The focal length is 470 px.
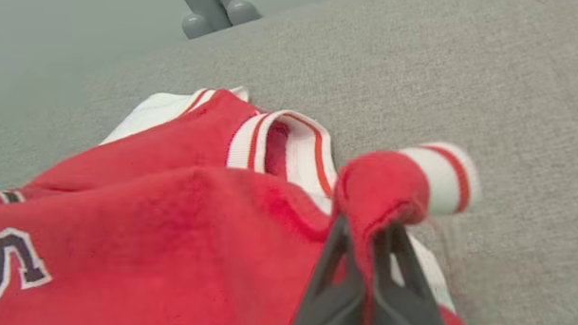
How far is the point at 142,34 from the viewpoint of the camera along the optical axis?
2.369ft

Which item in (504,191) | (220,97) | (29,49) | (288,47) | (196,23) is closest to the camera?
(504,191)

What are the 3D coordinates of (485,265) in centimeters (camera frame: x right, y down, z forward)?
(7.0, 3.7, 15.6)

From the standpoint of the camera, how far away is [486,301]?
14.8cm

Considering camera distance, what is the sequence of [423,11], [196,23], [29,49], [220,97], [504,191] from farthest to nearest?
[29,49], [196,23], [423,11], [220,97], [504,191]

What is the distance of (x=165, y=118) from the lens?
279mm

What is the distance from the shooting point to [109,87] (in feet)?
1.232

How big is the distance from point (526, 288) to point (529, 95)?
0.097m

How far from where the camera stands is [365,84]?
9.95 inches

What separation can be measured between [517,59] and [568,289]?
0.126 m

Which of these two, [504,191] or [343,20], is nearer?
[504,191]

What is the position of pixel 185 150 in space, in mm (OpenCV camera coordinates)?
(-46, -5, 224)

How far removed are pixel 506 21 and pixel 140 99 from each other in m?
0.240

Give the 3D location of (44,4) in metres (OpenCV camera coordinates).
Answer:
(-0.324, -0.211, 0.700)

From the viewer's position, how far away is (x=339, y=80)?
26.5cm

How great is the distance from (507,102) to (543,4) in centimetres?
8.4

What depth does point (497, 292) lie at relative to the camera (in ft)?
0.488

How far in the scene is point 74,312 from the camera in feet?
0.550

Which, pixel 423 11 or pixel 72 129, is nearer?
pixel 423 11

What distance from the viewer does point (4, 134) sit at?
388mm

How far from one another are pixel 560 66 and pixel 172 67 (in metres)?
0.262

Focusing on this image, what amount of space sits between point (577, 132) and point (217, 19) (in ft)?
1.942

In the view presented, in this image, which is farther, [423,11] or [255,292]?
[423,11]
